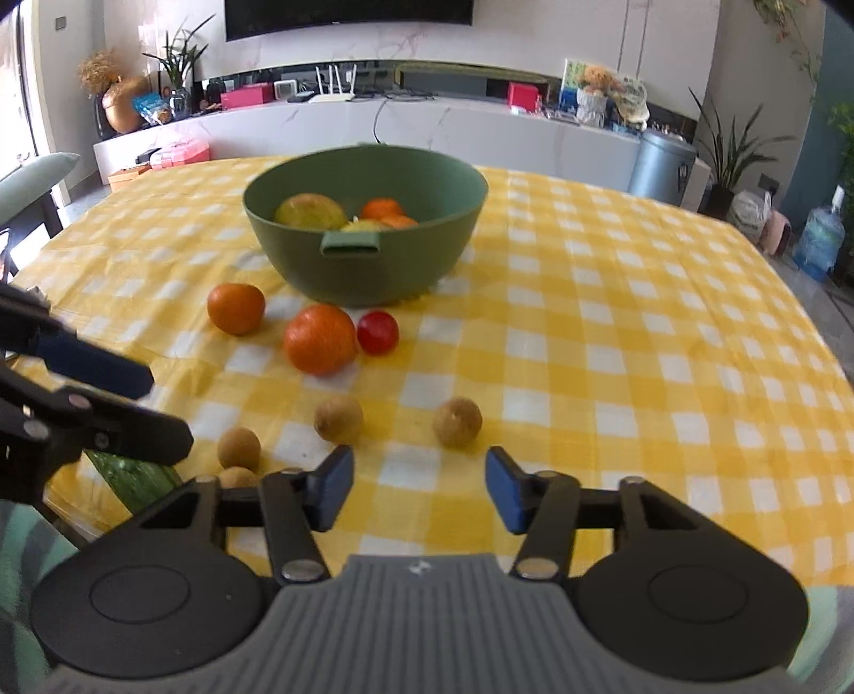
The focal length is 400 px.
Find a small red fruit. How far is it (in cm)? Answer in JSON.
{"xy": [377, 332], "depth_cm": 25.7}
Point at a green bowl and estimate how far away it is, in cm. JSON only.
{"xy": [427, 267], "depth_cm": 27.2}
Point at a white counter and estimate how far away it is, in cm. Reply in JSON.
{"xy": [427, 126], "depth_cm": 150.8}
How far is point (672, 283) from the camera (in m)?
0.360
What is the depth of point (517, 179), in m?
0.526
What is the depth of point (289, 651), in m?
0.038
